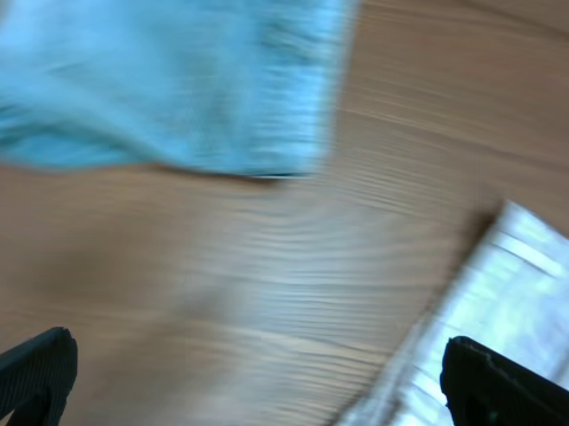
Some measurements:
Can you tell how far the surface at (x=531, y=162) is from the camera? 41.2 centimetres.
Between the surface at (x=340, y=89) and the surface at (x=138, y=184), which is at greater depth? The surface at (x=340, y=89).
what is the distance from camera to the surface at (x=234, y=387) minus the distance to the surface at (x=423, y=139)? -8.7 centimetres.
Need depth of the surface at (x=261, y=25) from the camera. 32.6 centimetres.
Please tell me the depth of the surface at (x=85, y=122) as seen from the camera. 27.4 centimetres.
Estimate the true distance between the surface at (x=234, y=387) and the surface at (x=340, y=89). 28.6 centimetres.
